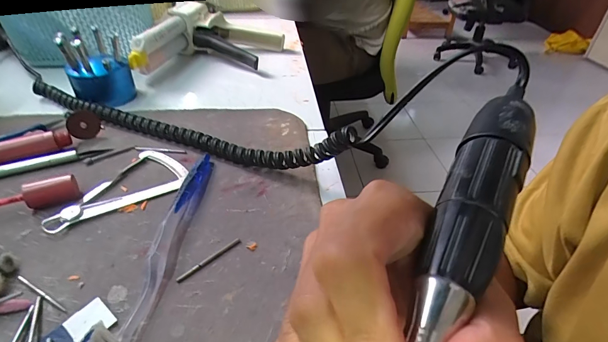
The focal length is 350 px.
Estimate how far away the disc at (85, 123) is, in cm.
31.0
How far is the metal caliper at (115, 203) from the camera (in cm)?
25.7
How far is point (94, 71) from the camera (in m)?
0.340
